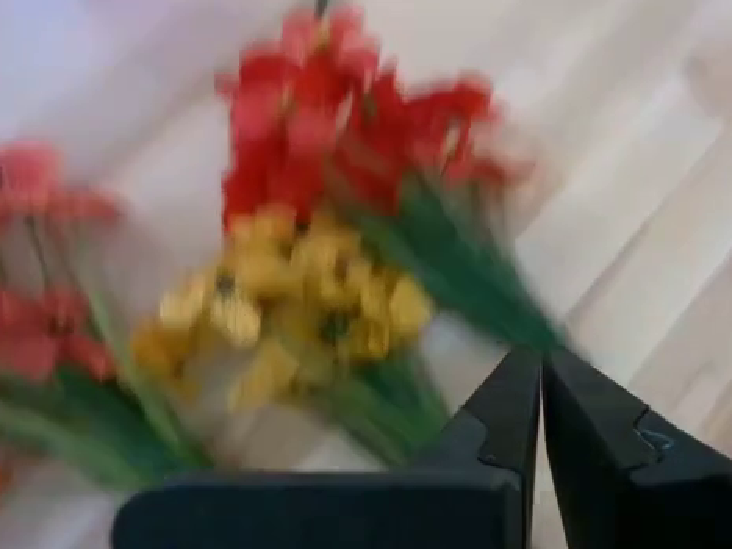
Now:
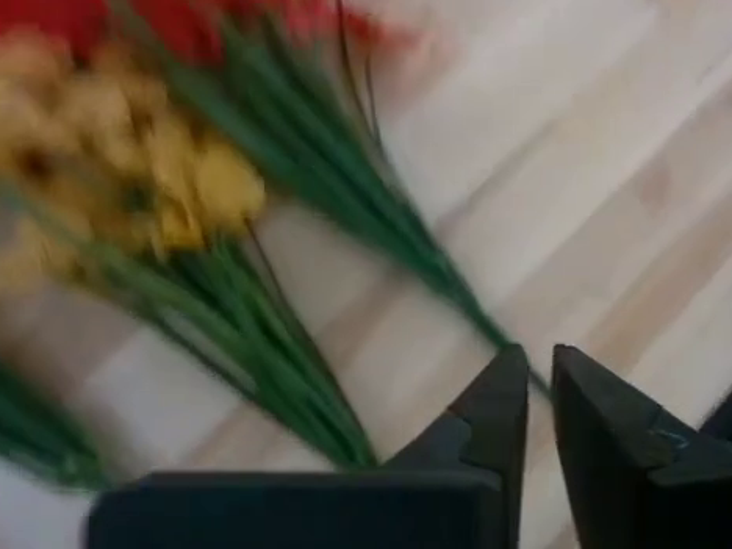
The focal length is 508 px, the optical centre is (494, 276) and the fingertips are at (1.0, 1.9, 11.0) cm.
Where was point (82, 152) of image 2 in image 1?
[303, 292]
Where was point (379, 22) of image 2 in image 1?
[503, 163]
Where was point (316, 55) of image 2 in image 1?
[458, 196]
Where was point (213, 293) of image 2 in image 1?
[391, 394]
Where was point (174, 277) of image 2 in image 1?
[359, 383]
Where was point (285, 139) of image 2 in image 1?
[441, 264]
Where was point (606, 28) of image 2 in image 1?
[681, 141]
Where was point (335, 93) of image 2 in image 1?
[474, 221]
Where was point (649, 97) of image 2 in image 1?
[729, 191]
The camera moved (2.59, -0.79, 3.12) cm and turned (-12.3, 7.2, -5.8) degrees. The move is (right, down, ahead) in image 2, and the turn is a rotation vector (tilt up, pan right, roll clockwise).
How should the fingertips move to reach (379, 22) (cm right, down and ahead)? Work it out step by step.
In image 1: (503, 163)
Lens distortion: small
With the camera's turn undone = (503, 163) rotated by (12.3, -7.2, 5.8) degrees = (455, 38)
Shift in x = 455 - 379 = 76 px
Pixels from centre = 455 - 494 = -39 px
Depth = (focal length * move right - pixels from centre * move ahead) / shift = (508 * 2.59 - (-39) * 3.12) / 76 = (1315.72 - (-121.68)) / 76 = 1437.4 / 76 = 18.9 cm
Right of the camera = (x - centre x) * depth / focal length = (379 - 494) * 18.9 / 508 = -4.3 cm
Down from the camera = (y - centre y) * depth / focal length = (22 - 276) * 18.9 / 508 = -9.4 cm
Offset = (right, down, depth) - fingertips = (-4.3, -9.4, 18.9) - (1.0, 1.9, 11.0) = (-5.3, -11.3, 7.9) cm
Between the fingers? no
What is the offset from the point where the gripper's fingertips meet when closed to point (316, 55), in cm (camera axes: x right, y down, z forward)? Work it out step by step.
In image 1: (458, 196)
Lens distortion: small
With the camera's turn undone = (458, 196) rotated by (12.3, -7.2, 5.8) degrees = (403, 69)
Shift in x = 403 - 316 = 87 px
Pixels from centre = 403 - 494 = -91 px
Depth = (focal length * move right - pixels from centre * move ahead) / shift = (508 * 2.59 - (-91) * 3.12) / 87 = (1315.72 - (-283.92)) / 87 = 1599.64 / 87 = 18.4 cm
Right of the camera = (x - centre x) * depth / focal length = (316 - 494) * 18.4 / 508 = -6.4 cm
Down from the camera = (y - centre y) * depth / focal length = (55 - 276) * 18.4 / 508 = -8.0 cm
Offset = (right, down, depth) - fingertips = (-6.4, -8.0, 18.4) - (1.0, 1.9, 11.0) = (-7.4, -9.9, 7.4) cm
Between the fingers? no
